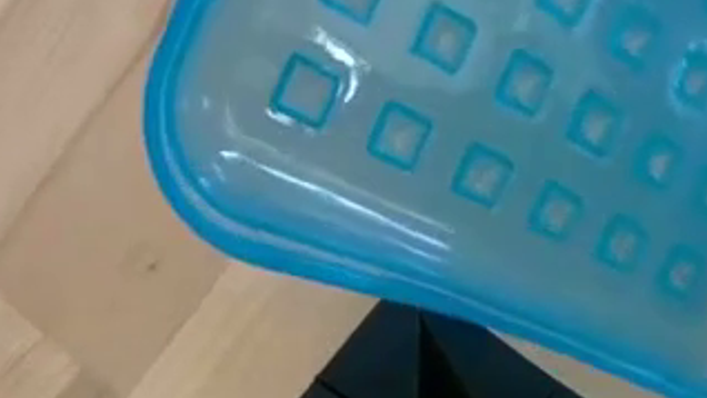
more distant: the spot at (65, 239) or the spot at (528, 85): the spot at (65, 239)
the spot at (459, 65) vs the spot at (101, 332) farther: the spot at (101, 332)
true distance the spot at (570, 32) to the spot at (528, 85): 0.012 m
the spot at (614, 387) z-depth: 0.146 m
